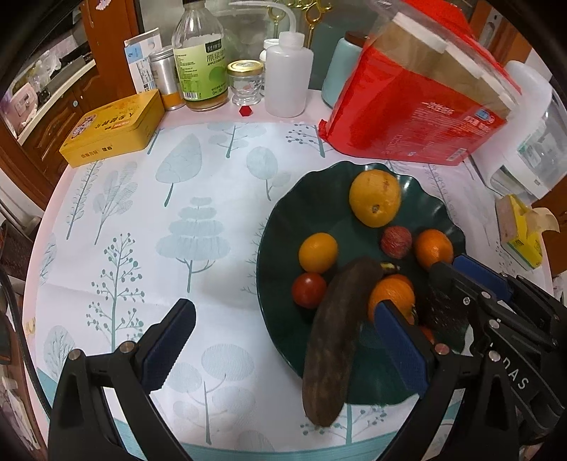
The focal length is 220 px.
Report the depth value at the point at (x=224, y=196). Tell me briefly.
21.7 centimetres or so.
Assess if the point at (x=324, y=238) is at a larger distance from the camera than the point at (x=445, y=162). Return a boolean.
false
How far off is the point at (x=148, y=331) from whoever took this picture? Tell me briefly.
About 7.5 centimetres from the camera.
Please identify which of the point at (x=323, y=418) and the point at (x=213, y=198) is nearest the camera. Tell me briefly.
It's the point at (x=323, y=418).
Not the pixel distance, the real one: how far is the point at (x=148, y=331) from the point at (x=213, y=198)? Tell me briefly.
Just about 16.4 centimetres.
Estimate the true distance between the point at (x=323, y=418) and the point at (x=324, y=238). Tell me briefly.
13.4 centimetres or so.
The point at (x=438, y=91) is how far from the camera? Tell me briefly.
Close to 13.1 centimetres.
